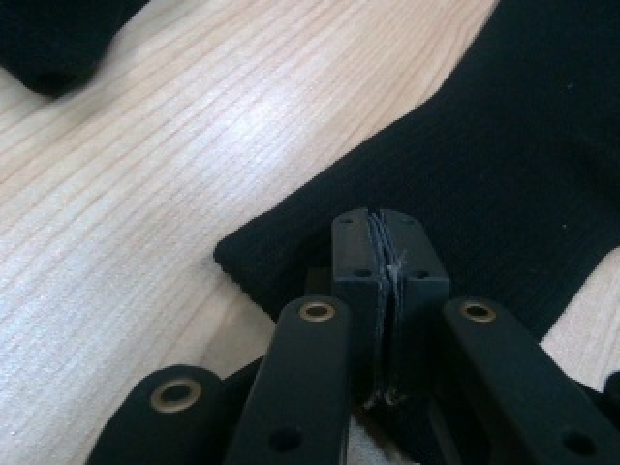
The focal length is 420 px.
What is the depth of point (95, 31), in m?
0.119
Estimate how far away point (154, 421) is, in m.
0.052
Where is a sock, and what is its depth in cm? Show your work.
Pixel: (520, 163)
Edge pixels: (429, 101), (582, 279)
Apparent size = sqrt((582 - 429)**2 + (279 - 101)**2) = 235 px
Actual size ~ 7.5 cm
Distance = focal length * actual size / apparent size = 420 * 7.5 / 235 = 13.4 cm
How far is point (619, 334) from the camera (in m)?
0.122
